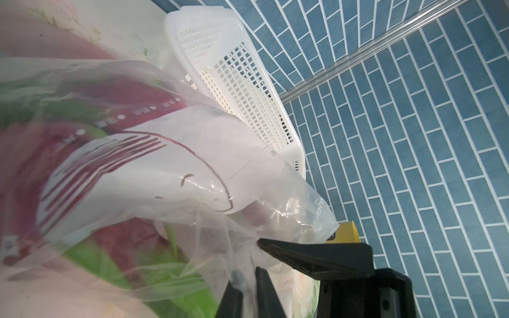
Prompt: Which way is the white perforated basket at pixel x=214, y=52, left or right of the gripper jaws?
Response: left

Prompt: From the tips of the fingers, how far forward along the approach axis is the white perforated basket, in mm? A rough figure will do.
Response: roughly 377 millimetres

